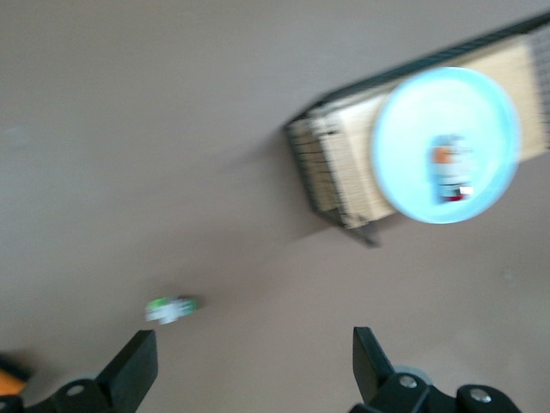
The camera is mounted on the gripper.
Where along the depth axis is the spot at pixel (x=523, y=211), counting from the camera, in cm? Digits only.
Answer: 62.4
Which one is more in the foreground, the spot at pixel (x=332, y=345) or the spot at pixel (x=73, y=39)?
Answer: spot at pixel (x=73, y=39)
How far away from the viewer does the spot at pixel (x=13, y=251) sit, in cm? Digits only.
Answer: 51.7
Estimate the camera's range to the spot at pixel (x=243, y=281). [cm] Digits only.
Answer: 57.4
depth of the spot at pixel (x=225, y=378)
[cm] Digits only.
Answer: 59.8
